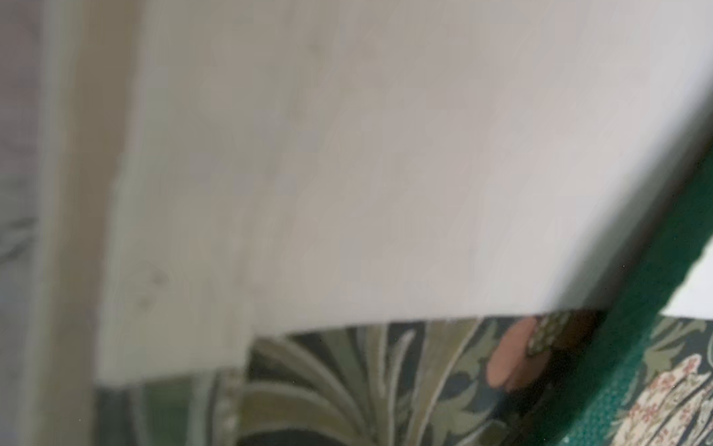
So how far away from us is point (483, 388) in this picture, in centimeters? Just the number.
8.1
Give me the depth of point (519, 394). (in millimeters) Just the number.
87
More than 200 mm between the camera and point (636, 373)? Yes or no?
No.
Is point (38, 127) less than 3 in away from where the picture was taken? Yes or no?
Yes.
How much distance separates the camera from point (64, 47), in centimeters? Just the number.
5.0
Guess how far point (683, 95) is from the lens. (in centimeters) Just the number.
5.9
